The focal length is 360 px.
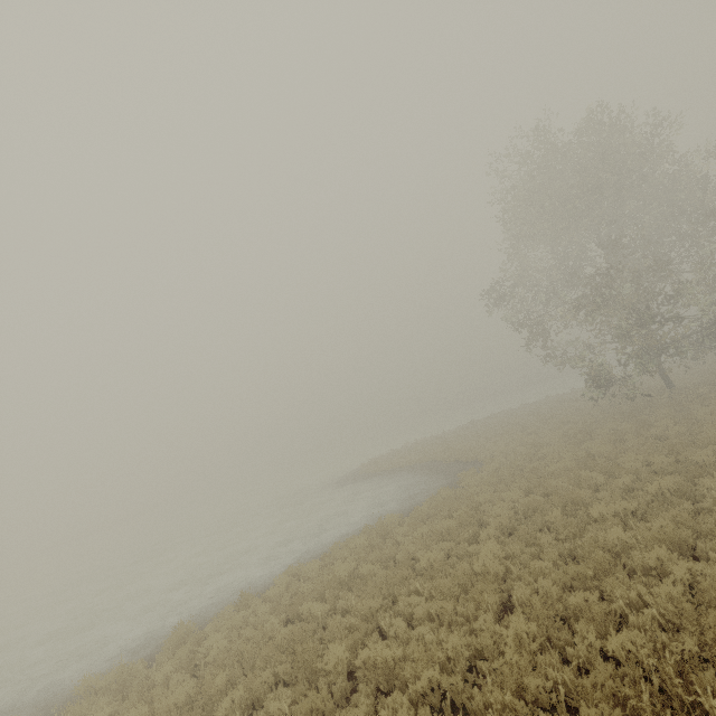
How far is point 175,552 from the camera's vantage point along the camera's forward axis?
2442 centimetres

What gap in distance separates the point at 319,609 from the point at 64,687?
8.27 m

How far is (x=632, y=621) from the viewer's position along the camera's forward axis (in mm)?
5801

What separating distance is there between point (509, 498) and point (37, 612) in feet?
86.6

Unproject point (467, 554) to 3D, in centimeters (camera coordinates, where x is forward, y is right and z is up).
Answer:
(999, 304, -548)

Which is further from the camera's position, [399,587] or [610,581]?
[399,587]

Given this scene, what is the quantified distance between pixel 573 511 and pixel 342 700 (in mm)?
7821

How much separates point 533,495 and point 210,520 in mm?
29866

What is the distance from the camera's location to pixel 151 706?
748 cm

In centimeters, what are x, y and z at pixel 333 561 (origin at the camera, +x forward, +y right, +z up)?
(1247, -84, -707)

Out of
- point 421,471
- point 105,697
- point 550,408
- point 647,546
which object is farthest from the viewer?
point 550,408

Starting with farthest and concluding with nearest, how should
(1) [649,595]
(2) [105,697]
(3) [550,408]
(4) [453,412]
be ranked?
(4) [453,412], (3) [550,408], (2) [105,697], (1) [649,595]

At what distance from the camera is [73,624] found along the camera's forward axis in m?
16.1

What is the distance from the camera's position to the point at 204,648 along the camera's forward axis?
9.02 m

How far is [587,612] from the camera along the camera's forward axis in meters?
5.92

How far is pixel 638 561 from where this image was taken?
7.07 metres

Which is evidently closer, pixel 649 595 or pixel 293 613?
pixel 649 595

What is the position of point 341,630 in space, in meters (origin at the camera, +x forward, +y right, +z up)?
(8.01, -0.36, -6.09)

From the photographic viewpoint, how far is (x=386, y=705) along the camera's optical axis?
5805 mm

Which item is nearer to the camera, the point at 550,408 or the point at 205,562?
the point at 205,562
